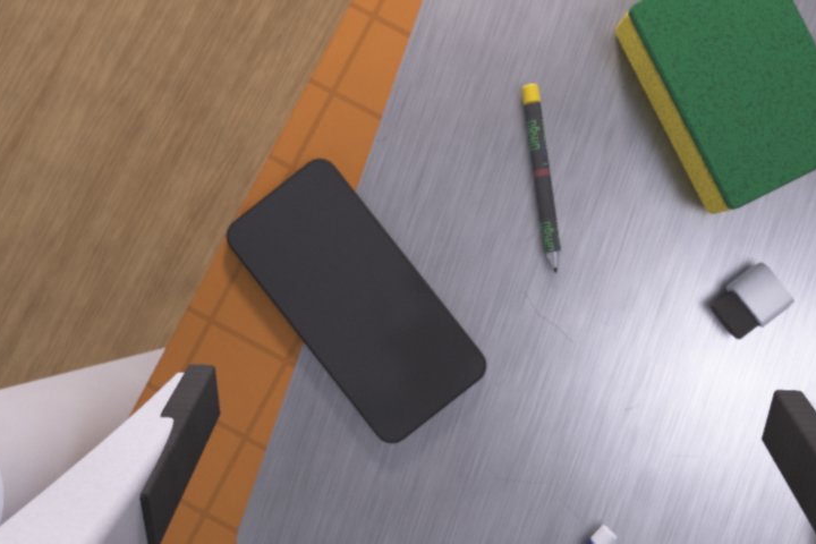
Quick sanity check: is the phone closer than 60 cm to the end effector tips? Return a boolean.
true
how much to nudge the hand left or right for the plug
15.2 cm to the right
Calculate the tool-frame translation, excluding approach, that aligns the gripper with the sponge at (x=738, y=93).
13.5 cm to the right / 0.1 cm up
